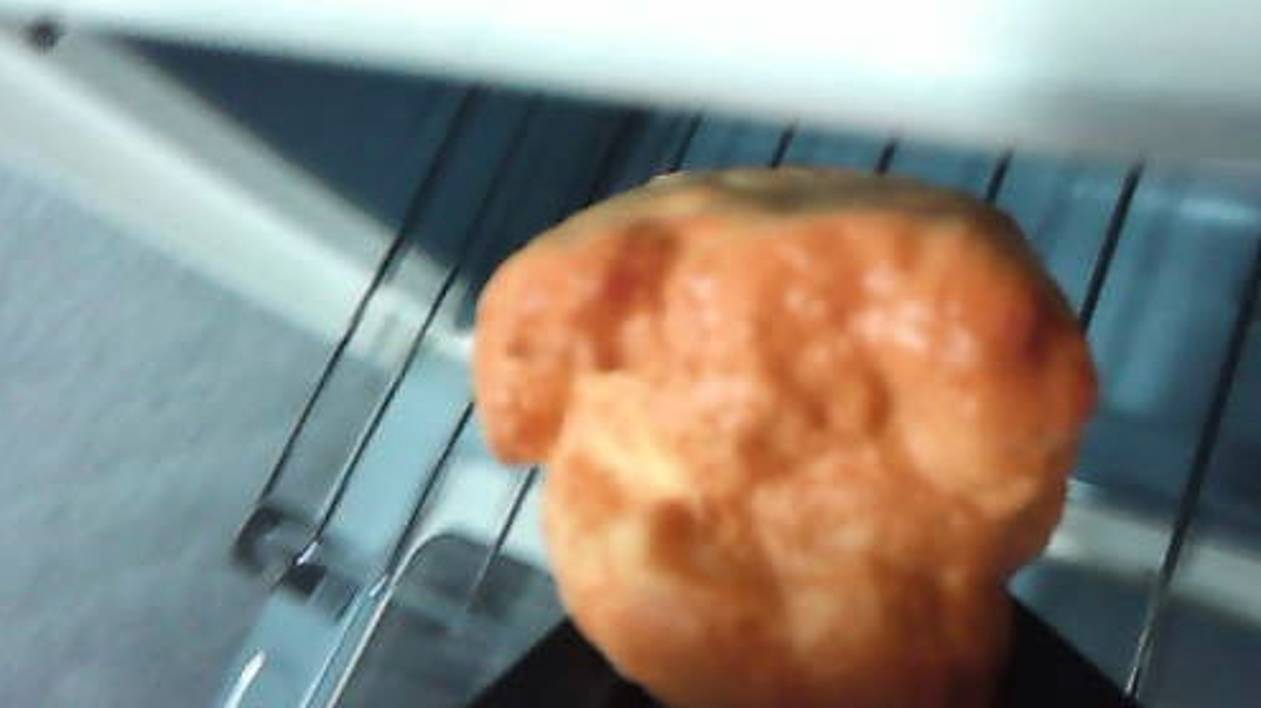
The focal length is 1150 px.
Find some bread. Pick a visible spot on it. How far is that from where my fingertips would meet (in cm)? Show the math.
Where the fingertips would meet: pixel (801, 572), depth: about 12.3 cm
Bread: pixel (788, 441), depth: about 7.9 cm
Ahead = object depth - fingertip depth = 7.9 - 12.3 = -4.4 cm
Right of the fingertips: about -0.1 cm
Down from the fingertips: about -2.0 cm
Straight-line distance = sqrt(ahead^2 + right^2 + down^2) = sqrt((-4.4)^2 + (-0.1)^2 + (-2.0)^2) = 4.8 cm
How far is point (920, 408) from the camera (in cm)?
8.0
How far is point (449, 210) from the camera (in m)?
0.264
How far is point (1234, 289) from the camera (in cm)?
23.3
